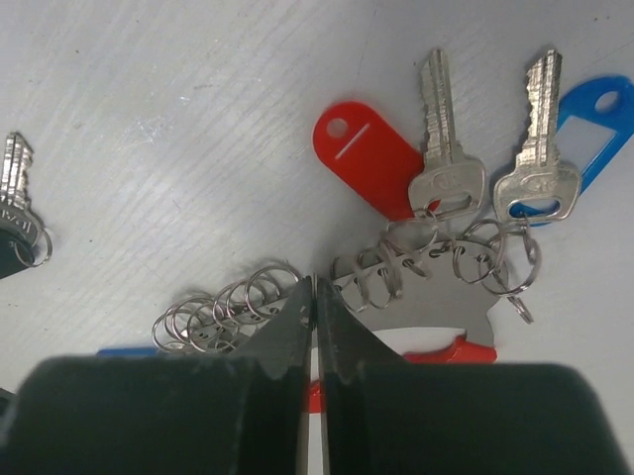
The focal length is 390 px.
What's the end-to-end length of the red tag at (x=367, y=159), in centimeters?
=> 3.6 cm
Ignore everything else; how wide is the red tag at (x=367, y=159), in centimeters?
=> 2.3 cm
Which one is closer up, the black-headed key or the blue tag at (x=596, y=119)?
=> the blue tag
